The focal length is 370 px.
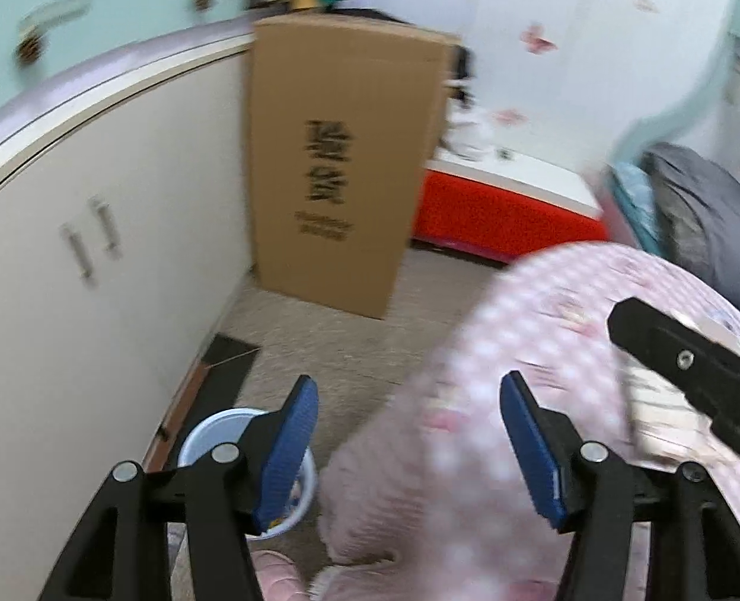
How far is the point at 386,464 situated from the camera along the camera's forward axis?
0.267m

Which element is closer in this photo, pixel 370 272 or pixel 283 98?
pixel 283 98

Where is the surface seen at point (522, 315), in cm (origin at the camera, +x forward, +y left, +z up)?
(26.9, -11.9, -1.2)

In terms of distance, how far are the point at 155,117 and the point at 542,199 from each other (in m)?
1.196

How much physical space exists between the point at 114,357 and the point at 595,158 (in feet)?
5.769

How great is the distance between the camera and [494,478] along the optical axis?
0.591 feet

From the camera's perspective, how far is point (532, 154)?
1346mm

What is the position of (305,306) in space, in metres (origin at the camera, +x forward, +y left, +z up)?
(1.172, 0.208, -0.021)

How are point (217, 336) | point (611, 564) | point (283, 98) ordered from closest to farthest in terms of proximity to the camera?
point (611, 564) < point (283, 98) < point (217, 336)

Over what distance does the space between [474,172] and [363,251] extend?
0.506m

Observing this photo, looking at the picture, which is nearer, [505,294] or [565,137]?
[505,294]

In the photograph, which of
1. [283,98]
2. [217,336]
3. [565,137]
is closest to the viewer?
[283,98]

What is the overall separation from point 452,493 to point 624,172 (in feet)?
5.092

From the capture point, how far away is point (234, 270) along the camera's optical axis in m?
1.036

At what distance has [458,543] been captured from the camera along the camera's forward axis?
0.153m

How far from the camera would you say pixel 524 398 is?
0.094 meters

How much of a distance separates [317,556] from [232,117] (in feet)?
3.348

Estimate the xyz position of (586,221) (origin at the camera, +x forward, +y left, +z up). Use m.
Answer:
(1.130, -0.774, 0.282)

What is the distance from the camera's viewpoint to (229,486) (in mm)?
68

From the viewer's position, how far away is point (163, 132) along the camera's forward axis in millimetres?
538

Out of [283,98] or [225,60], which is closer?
[225,60]

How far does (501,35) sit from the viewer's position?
102.7 cm

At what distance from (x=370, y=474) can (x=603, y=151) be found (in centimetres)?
156.7
